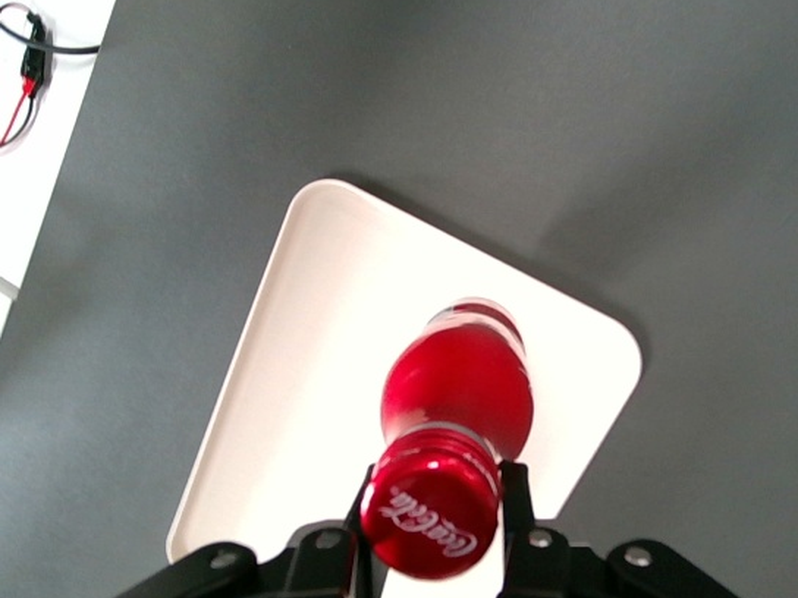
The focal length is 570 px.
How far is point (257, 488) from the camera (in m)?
0.461
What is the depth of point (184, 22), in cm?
39.7
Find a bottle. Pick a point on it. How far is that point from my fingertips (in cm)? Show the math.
Where the fingertips would meet: pixel (440, 495), depth ≈ 15.5 cm
Bottle: pixel (458, 406), depth ≈ 16.1 cm
Ahead = object depth - fingertip depth = 16.1 - 15.5 = 0.6 cm
Right of the fingertips ≈ 0.5 cm
Down from the fingertips ≈ -2.3 cm
Total distance = √(ahead² + right² + down²) = √(0.6² + 0.5² + (-2.3)²) = 2.4 cm
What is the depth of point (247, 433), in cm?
45.1
